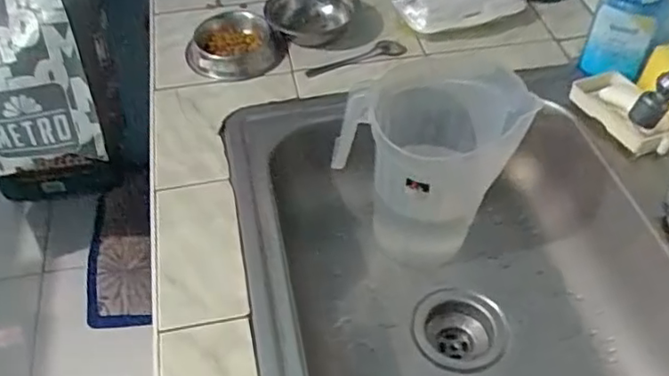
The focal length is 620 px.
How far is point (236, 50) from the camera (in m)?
0.864
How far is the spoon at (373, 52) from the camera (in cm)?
87.2
